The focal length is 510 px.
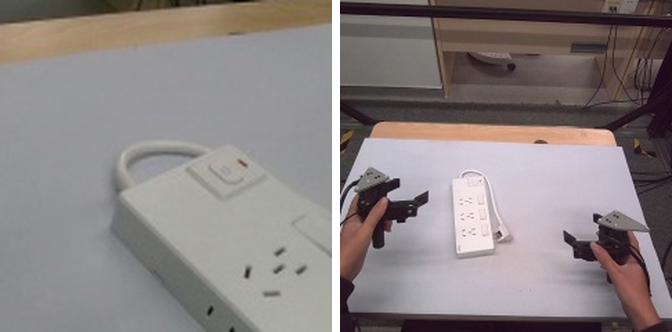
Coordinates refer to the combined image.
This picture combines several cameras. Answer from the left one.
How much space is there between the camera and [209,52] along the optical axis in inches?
17.05

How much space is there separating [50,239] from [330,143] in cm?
21.7

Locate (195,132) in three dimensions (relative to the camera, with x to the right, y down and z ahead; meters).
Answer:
(0.018, -0.022, 0.344)

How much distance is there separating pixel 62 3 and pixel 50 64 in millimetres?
1595

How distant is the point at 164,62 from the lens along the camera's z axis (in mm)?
406

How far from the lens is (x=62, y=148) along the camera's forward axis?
30.2 centimetres

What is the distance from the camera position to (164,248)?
0.233 metres

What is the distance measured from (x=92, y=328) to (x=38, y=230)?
61 millimetres

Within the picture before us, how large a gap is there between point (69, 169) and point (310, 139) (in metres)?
0.176

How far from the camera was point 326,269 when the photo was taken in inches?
9.45

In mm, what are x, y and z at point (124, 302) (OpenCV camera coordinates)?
(-19, 63, 229)

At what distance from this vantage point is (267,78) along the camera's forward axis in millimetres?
423

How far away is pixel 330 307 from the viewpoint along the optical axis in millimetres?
224

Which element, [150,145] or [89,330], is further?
[150,145]

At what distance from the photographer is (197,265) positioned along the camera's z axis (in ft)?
0.737

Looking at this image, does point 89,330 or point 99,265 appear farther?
point 99,265

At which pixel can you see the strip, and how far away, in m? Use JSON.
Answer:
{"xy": [300, 318], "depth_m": 0.215}

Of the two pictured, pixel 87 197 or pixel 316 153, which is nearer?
pixel 87 197
